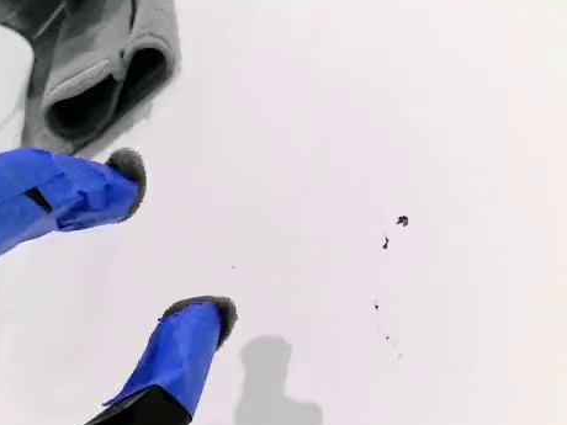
what depth is the spot at x=275, y=1 at approx. 19.2 cm
need distance the spot at x=301, y=52 to the spot at x=483, y=102 approx. 6.2 cm
Would you say the spot at x=483, y=102 sits under 30 cm away from the camera? Write 1 for yes and 0 for no. 1
The spot at x=328, y=68 is it farther from camera than the spot at x=476, y=84? Write 1 for yes and 0 for no. 1
How far away does the spot at x=409, y=94 sit from the point where this was shot? approx. 14.6 cm
